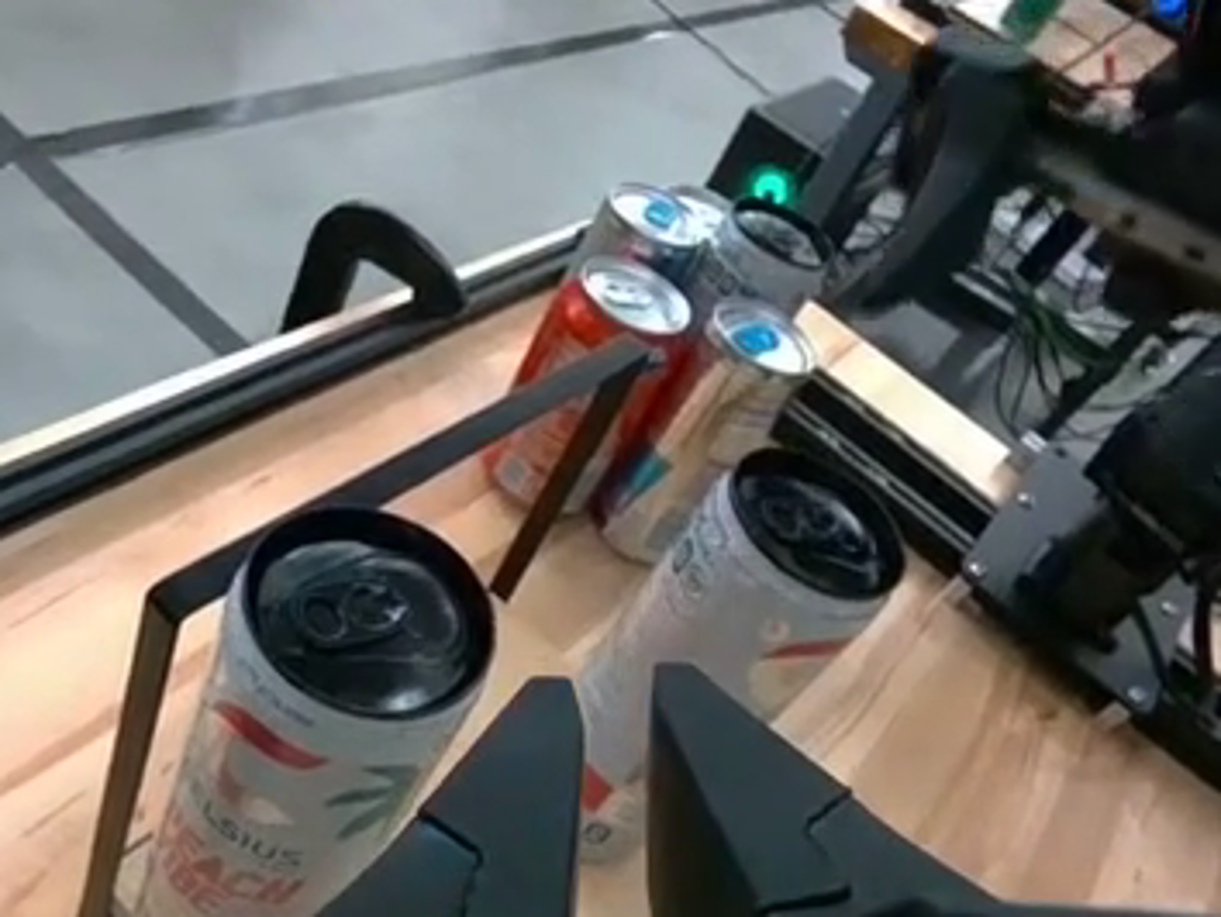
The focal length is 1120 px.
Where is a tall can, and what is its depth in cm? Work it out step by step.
Pixel: (712, 425)
Opposite edges: (621, 553), (780, 315)
Apparent span = √((780 − 621)² + (553 − 315)²) = 286 px
Physical span ≈ 14.2 cm
Distance from the camera = focal length × physical span / apparent span = 1120 × 14.2 / 286 = 55.6 cm
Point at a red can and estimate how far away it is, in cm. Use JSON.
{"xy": [619, 301], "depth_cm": 50.7}
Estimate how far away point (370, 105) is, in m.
2.702
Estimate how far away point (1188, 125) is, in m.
0.313
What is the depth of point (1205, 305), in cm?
32.9
